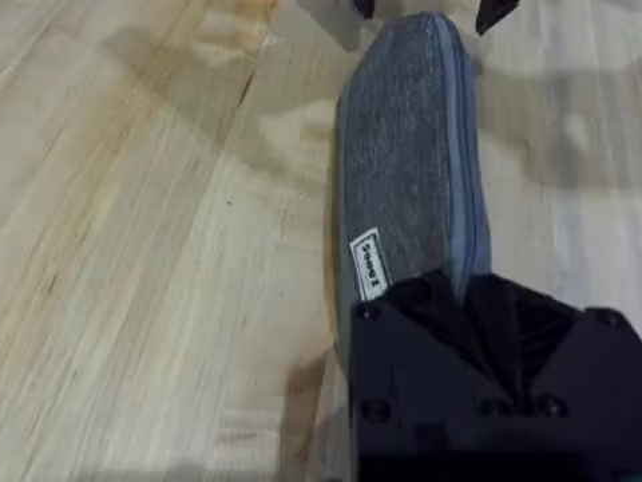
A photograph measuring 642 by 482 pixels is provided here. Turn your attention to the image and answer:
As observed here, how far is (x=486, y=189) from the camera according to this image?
0.34m

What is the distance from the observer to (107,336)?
24.5 centimetres

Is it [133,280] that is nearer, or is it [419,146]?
[419,146]

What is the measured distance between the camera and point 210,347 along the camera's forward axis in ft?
0.82

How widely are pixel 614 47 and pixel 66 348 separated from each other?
50.4 centimetres

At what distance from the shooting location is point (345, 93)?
0.33 metres

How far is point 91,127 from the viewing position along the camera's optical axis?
302 mm

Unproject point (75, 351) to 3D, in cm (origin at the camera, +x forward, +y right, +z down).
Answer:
(23.9, -11.8, 5.3)

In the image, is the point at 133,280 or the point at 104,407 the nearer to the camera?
the point at 104,407

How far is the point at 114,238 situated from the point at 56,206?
3.7cm

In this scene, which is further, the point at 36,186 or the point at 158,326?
the point at 36,186

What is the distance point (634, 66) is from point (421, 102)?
31.5 centimetres

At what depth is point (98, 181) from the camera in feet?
0.94

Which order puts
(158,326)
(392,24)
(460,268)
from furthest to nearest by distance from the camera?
1. (392,24)
2. (158,326)
3. (460,268)

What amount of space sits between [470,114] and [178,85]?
0.20 metres

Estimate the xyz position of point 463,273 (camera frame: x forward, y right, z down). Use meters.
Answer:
(0.209, 0.062, 0.014)

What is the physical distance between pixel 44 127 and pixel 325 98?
179 mm

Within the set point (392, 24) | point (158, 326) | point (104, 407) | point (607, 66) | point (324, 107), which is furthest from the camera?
point (607, 66)

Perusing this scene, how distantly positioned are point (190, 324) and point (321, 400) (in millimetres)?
78

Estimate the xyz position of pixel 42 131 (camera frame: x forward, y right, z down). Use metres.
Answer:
(0.295, -0.164, -0.064)

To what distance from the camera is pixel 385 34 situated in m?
0.31

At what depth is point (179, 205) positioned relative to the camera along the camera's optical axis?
0.29m

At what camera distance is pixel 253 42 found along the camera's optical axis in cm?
36.3
